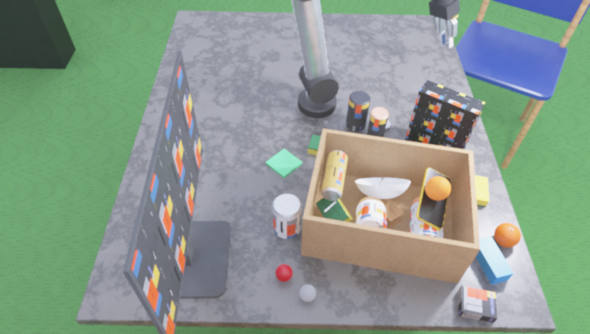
Work out how far the ball at column 284, row 273 is from the camera's viewpoint.
(A) 1.1 m (B) 2.0 m
A

depth of the phone at column 430, row 206
(A) 1.9 m (B) 3.0 m (C) 1.2 m (D) 4.8 m
C

Please tell me the depth of the box at column 443, row 117 as seen from the camera.
(A) 1.3 m (B) 2.4 m
A

